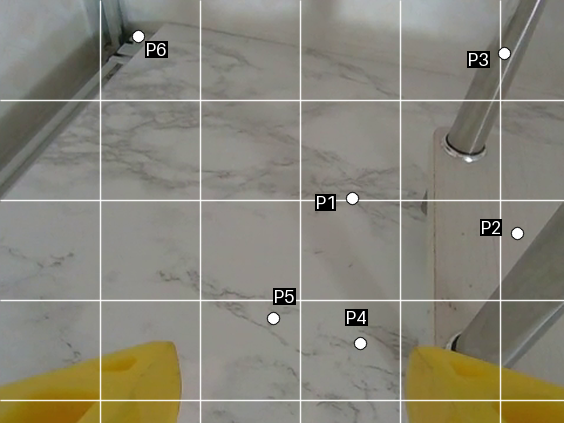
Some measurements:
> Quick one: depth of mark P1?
14.6 inches
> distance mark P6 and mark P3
16.9 inches
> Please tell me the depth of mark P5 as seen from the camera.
11.6 inches
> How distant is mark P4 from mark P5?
2.3 inches
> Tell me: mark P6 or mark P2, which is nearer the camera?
mark P2
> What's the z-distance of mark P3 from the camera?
10.2 inches
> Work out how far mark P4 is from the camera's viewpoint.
11.2 inches
